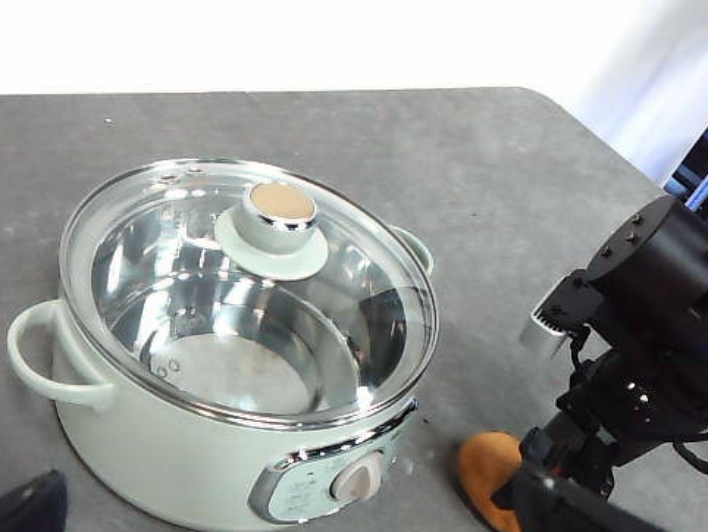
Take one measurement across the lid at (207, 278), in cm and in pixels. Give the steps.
Actual size ≈ 23.4 cm
Endpoints: (68, 226), (427, 361)
Apparent size = √((427 − 68)² + (361 − 226)²) = 384 px
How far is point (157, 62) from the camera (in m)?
0.80
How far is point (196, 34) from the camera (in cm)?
79.3
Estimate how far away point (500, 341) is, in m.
0.65
